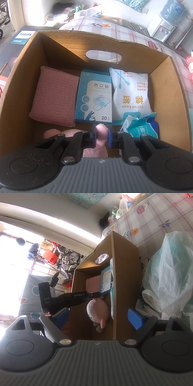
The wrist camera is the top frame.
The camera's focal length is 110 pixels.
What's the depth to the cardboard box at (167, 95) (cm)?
About 19.7 centimeters.
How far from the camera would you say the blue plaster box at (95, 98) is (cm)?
About 22.0 centimeters from the camera.
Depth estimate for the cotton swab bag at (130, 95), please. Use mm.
227 millimeters or so.
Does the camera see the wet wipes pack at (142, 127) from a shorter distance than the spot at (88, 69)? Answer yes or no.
Yes.
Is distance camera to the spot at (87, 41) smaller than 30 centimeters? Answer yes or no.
Yes.
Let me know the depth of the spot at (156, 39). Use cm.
Somewhere near 131.4 centimeters.
